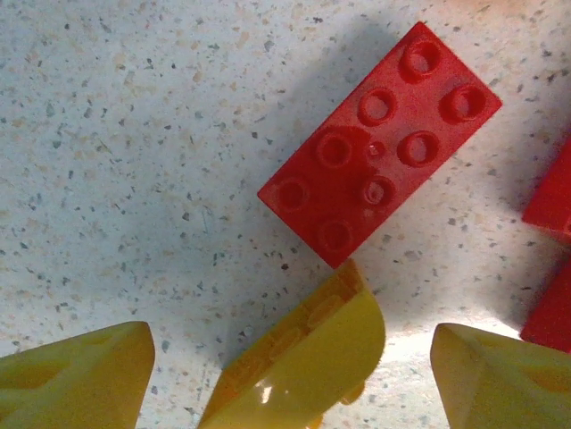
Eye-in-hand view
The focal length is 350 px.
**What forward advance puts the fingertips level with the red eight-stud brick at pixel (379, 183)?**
2.1 cm

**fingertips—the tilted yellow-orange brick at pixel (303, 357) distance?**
0.6 cm

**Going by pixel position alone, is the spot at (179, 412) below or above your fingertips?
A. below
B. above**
A

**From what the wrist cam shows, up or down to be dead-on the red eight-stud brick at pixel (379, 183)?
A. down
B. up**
B

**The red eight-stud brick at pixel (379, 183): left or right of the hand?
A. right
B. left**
A

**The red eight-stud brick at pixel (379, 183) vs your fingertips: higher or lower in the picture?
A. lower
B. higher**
B

